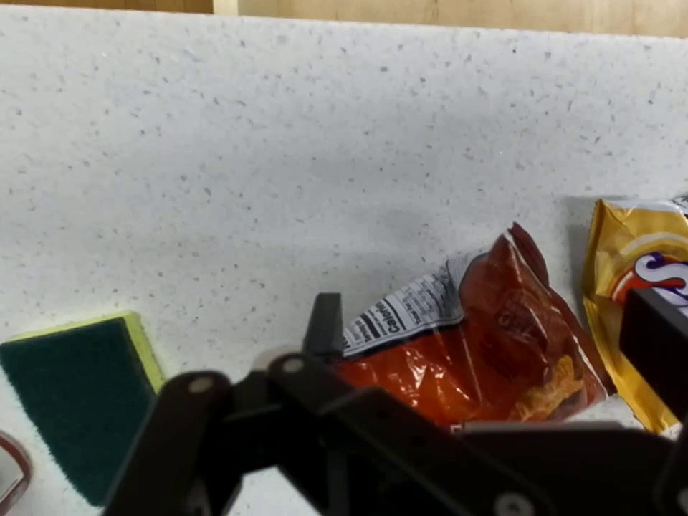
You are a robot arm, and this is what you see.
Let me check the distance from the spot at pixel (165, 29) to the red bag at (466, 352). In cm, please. around 18.7 cm
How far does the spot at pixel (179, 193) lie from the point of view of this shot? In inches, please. around 9.8 in
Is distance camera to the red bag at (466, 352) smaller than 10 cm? no
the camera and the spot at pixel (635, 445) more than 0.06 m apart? yes
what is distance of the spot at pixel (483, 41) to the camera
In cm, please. around 20.8 cm
